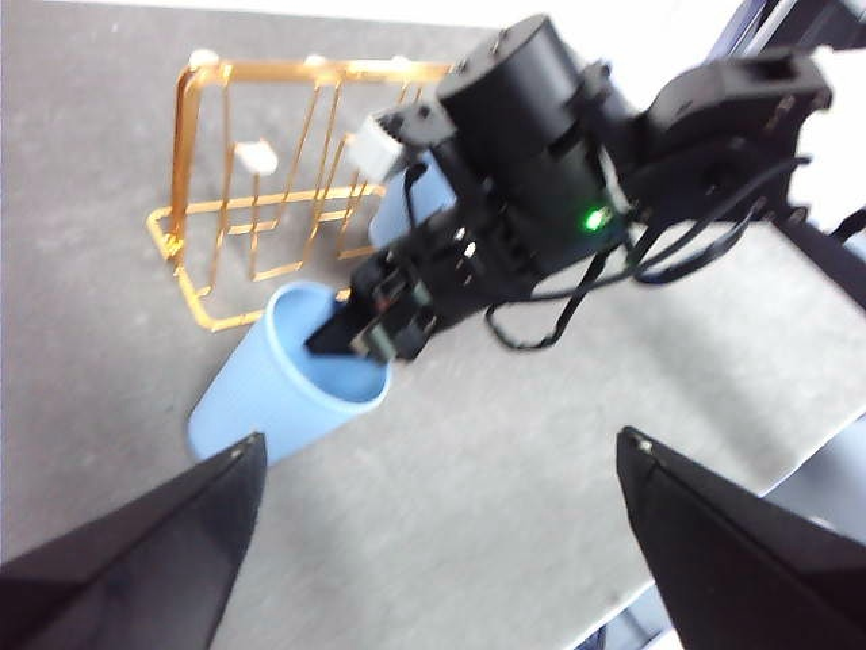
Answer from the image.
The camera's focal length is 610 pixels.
Is the cup at (284, 392) left or right of the robot hand? Answer: Left.
would 7 centimetres of forward travel leave the gripper short of the cup at (284, 392)
(Y/N) Answer: Y.
